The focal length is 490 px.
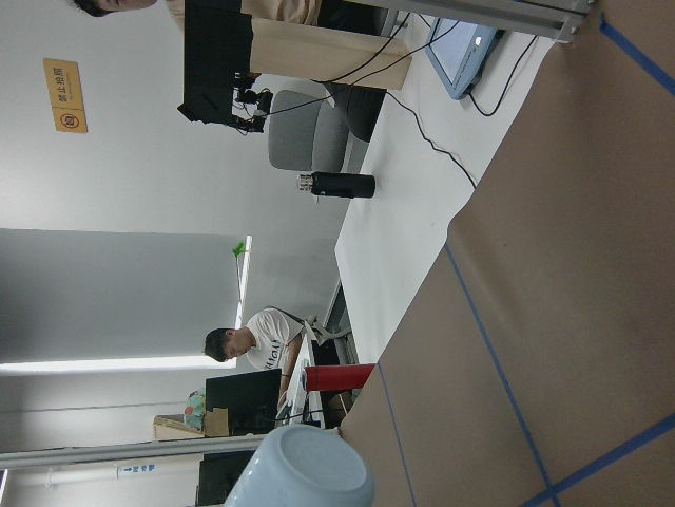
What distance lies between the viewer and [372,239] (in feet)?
4.760

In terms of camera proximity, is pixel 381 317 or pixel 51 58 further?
pixel 51 58

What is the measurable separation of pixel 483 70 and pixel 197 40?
63.2 cm

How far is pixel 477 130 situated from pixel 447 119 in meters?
0.127

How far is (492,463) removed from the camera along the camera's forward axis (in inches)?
27.09

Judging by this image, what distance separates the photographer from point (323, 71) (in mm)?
1208

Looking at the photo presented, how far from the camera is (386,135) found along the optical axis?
4.500 feet

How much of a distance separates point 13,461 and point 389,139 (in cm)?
123.4

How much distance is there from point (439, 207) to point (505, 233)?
1.341 ft

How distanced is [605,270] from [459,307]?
29.7 centimetres

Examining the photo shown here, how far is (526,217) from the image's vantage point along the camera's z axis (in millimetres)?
624

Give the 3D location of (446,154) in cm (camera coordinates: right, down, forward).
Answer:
(23.1, -20.8, 104.4)

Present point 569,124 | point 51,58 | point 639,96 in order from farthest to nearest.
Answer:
point 51,58, point 569,124, point 639,96

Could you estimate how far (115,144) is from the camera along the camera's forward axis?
8.952 ft

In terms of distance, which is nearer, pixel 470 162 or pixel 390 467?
pixel 470 162

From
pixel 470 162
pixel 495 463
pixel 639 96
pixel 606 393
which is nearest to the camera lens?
pixel 639 96

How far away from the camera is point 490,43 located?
0.849 meters

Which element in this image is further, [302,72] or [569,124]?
[302,72]

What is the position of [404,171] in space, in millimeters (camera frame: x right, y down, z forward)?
(168, -205, 1247)

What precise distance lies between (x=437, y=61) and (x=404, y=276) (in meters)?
0.507

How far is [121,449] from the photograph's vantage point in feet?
3.969

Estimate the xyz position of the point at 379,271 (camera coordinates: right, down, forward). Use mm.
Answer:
(116, 57, 1399)

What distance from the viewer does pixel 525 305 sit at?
0.624 m
